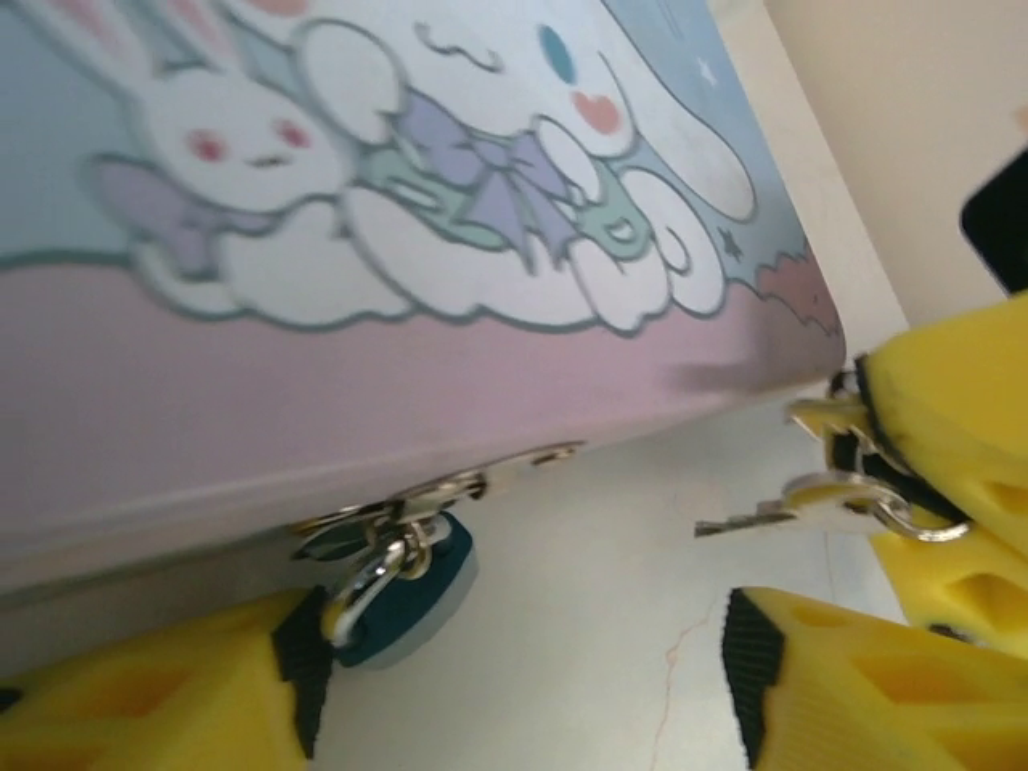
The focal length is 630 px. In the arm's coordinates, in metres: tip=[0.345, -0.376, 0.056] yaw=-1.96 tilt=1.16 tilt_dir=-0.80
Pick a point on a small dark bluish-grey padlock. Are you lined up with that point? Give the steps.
Small dark bluish-grey padlock: at (410, 591)
Where the gripper would land if lowered vertically: (395, 643)
Offset right in the picture: about -0.012 m, ignoring height (the point only appears right of the landing spot because of the viewpoint)
Offset up in the picture: about 0.005 m
Picture right, in the arm's axes = (cos(yaw), sin(yaw)) = (cos(-1.96), sin(-1.96)) = (-0.379, -0.925)
Picture up, in the arm's axes = (-sin(yaw), cos(yaw)) = (0.925, -0.379)
Move = offset right * picture right + offset up * picture up = -0.012 * (-0.379, -0.925) + 0.005 * (0.925, -0.379) = (0.009, 0.009) m
New position = tip + move = (0.345, -0.376) + (0.009, 0.009) = (0.354, -0.367) m
Length of the move = sqrt(0.009^2 + 0.009^2) = 0.013 m
Lined up (within 0.02 m)? 0.013 < 0.02, so yes
